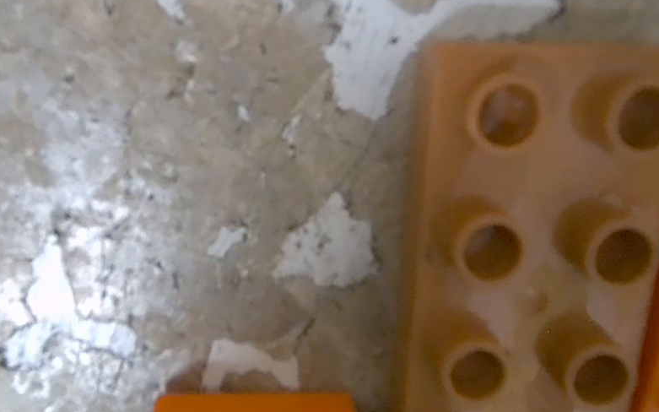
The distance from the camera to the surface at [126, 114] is 8.0 centimetres.
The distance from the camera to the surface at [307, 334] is 9.2 centimetres.
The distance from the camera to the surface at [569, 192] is 7.8 centimetres.
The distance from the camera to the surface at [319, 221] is 8.7 centimetres.
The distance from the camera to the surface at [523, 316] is 8.3 centimetres.
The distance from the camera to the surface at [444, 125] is 7.5 centimetres.
